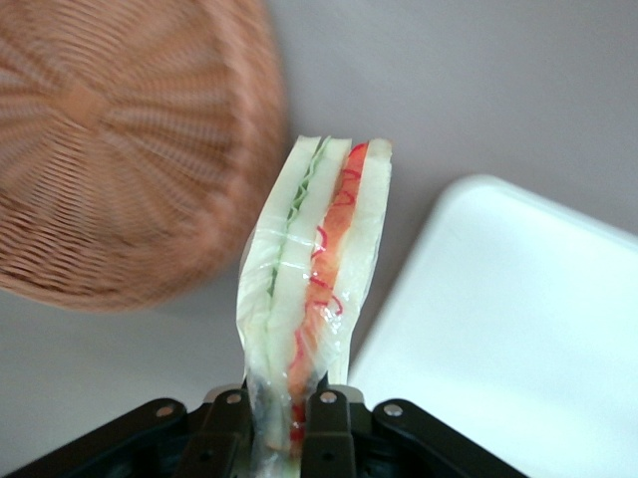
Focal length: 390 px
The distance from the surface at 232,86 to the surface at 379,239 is 17.3 centimeters.
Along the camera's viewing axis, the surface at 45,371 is 38.7 centimeters out.
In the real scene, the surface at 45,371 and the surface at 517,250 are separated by 46.0 centimeters, point to point.
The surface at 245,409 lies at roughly 11.1 centimeters from the camera.
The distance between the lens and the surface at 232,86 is 26.0 centimeters.
